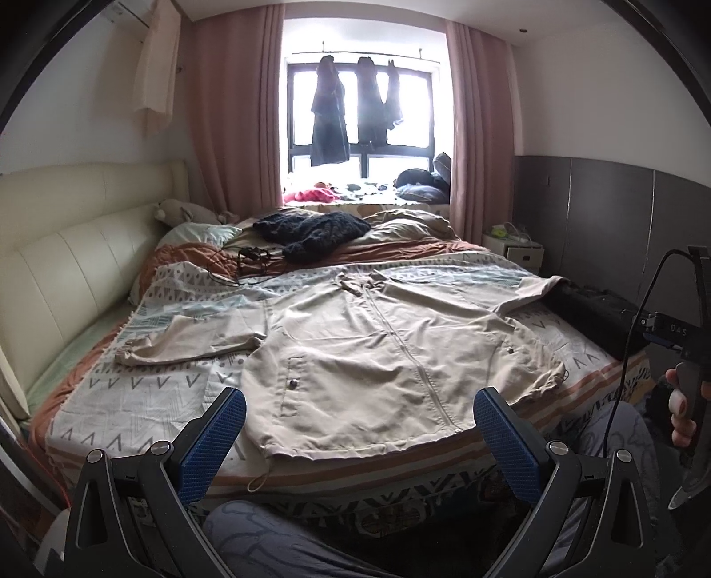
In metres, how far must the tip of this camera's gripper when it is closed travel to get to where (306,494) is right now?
0.287

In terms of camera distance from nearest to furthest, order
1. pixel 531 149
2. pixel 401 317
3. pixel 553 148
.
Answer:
pixel 401 317 → pixel 553 148 → pixel 531 149

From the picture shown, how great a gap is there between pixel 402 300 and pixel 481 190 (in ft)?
4.869

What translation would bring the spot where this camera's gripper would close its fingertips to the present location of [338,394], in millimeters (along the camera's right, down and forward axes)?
(-32, 111, 316)

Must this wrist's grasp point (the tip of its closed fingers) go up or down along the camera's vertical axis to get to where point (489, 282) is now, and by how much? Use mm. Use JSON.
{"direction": "up", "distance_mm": 136}

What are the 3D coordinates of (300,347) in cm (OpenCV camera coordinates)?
(-12.5, 8.4, 58.3)

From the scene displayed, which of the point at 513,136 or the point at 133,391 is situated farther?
the point at 513,136

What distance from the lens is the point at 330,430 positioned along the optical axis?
361 millimetres

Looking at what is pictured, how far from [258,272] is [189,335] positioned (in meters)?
0.504

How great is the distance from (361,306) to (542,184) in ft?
6.259

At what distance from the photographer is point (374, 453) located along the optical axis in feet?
1.060

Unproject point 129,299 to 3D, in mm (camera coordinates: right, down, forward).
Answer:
(-986, -41, 871)

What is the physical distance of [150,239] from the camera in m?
1.063

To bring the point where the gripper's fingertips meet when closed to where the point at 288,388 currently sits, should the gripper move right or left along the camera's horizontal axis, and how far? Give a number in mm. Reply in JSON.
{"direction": "left", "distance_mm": 122}

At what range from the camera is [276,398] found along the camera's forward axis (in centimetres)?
43.7

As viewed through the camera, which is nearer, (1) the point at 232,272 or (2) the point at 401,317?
(2) the point at 401,317

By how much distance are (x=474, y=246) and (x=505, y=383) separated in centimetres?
108.0

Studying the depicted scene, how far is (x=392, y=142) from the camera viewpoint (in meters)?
2.487

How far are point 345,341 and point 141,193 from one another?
4.663 ft

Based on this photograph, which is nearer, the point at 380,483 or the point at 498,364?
the point at 380,483

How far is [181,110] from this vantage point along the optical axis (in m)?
1.242

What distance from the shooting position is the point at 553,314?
0.705 meters

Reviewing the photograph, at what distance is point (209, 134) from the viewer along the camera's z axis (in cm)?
137.3

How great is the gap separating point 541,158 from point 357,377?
2.220 metres

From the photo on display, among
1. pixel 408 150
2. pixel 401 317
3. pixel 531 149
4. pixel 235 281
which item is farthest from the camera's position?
pixel 408 150

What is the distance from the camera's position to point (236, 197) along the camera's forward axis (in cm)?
164.8

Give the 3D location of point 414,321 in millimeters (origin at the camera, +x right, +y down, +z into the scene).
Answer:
(148, 33, 695)
